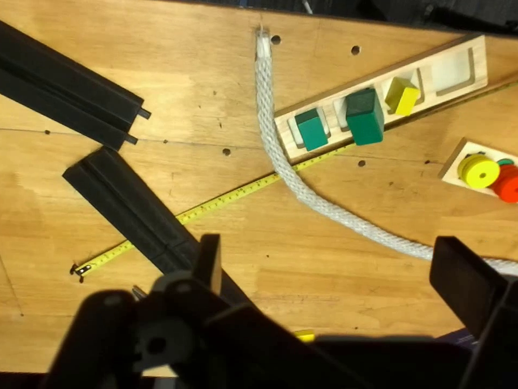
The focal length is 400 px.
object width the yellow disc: 5 cm
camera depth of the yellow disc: 45 cm
